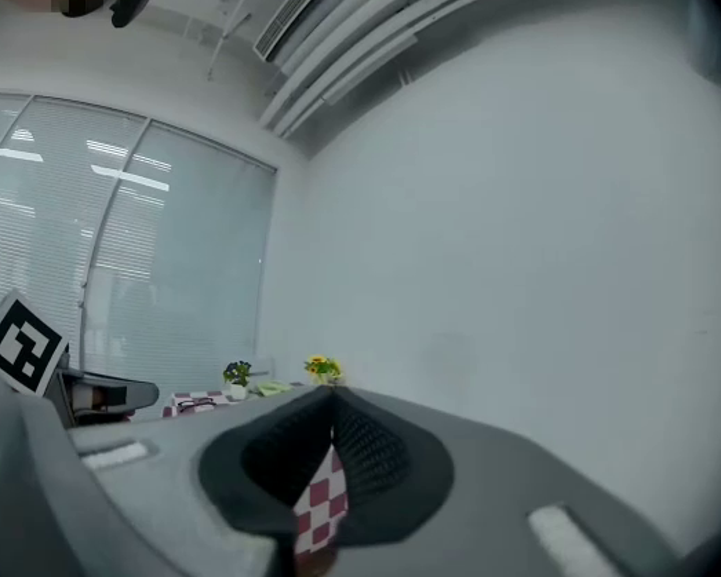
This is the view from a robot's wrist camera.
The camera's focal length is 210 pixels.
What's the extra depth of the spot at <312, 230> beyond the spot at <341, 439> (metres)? 1.362 m
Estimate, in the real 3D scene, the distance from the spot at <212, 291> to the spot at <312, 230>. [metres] 0.798 m
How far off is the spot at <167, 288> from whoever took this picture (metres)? 0.889 m
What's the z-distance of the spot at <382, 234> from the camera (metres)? 1.034 m
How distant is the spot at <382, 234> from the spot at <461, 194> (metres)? 0.409 m
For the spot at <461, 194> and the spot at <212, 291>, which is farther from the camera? the spot at <212, 291>
